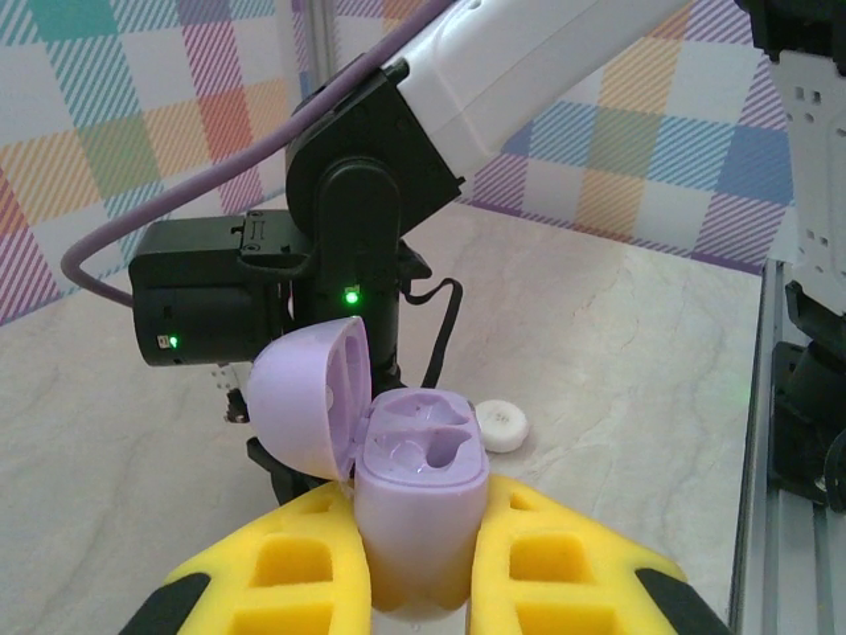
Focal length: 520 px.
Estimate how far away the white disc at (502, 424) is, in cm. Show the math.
Physical size ≈ 4.4 cm
Endpoints: (497, 399), (509, 450)
Size in pixels = √((509 - 497)² + (450 - 399)²) = 52 px
Depth = focal length · physical size / size in pixels = 520 · 4.4 / 52 = 44.0 cm
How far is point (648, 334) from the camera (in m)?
0.555
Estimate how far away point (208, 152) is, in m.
0.759
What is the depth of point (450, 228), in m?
0.763
